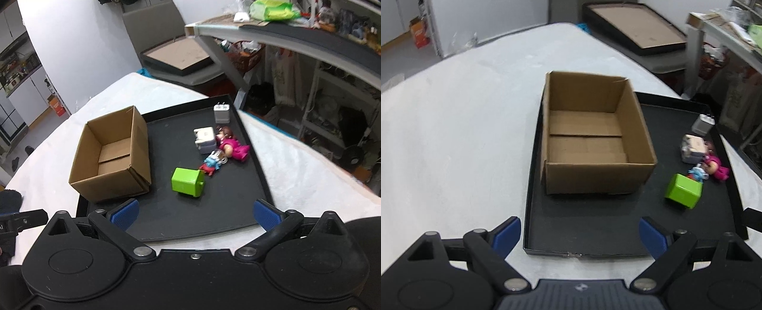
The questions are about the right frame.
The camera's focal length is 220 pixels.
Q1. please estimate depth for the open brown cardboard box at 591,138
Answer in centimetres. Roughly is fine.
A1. Looks like 41 cm.

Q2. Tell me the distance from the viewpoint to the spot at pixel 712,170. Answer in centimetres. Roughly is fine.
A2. Maybe 38 cm.

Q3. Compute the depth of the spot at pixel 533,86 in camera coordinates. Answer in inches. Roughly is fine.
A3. Looks like 20 in.

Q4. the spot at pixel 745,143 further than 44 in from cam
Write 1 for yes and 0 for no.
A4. 0

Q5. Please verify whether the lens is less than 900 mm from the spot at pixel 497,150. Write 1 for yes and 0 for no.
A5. 1

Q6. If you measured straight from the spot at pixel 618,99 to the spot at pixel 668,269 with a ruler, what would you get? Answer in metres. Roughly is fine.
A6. Roughly 0.40 m in a straight line.

